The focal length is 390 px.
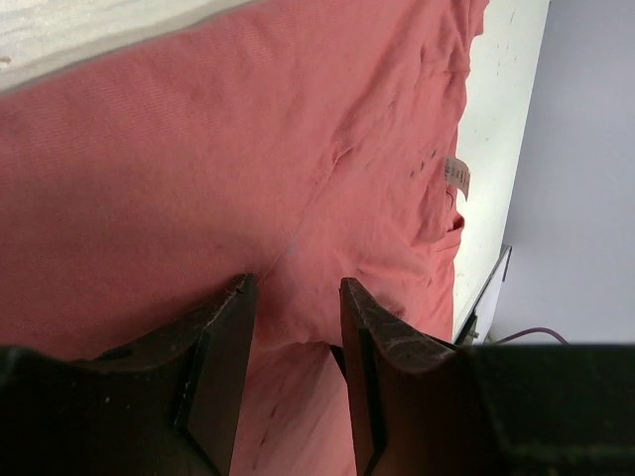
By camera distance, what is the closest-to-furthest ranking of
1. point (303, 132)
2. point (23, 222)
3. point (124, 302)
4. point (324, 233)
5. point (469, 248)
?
1. point (23, 222)
2. point (124, 302)
3. point (303, 132)
4. point (324, 233)
5. point (469, 248)

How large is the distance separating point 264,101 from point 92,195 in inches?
2.39

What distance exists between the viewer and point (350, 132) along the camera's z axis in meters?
0.168

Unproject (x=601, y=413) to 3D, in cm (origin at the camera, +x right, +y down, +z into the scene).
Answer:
(2.3, 1.4, 3.1)

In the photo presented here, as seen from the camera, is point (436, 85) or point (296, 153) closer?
point (296, 153)

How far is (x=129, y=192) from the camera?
0.098m

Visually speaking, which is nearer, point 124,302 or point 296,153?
point 124,302

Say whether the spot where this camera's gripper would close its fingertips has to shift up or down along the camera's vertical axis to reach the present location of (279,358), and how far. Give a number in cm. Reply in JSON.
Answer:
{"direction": "down", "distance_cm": 4.0}

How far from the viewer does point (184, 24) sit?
0.334 feet

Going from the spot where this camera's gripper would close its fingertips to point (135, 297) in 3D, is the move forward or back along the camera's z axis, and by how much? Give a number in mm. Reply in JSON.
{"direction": "back", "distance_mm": 40}

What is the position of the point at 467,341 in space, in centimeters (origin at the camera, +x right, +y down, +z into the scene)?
(25.7, 16.2, 63.0)

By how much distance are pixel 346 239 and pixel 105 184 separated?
12.4cm

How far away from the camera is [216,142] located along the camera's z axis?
4.49 inches

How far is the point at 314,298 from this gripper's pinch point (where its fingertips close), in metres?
0.025

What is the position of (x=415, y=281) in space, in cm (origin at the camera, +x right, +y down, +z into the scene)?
(8.1, 3.0, 30.0)

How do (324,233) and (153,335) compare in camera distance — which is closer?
(153,335)

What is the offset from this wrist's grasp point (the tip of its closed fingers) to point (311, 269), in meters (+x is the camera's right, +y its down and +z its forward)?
(0.006, -0.005, 0.021)

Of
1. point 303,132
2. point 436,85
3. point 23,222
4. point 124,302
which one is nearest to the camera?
point 23,222

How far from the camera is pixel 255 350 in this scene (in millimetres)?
170

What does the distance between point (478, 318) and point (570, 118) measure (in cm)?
35.0

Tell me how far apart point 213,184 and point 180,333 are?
0.156 ft

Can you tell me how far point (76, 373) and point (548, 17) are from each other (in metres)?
0.646

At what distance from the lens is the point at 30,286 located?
0.086 metres

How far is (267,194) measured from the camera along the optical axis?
0.455ft

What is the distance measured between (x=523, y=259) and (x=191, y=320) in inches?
30.46

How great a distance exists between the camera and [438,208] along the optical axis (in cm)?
29.2

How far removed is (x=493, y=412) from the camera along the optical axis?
31 mm
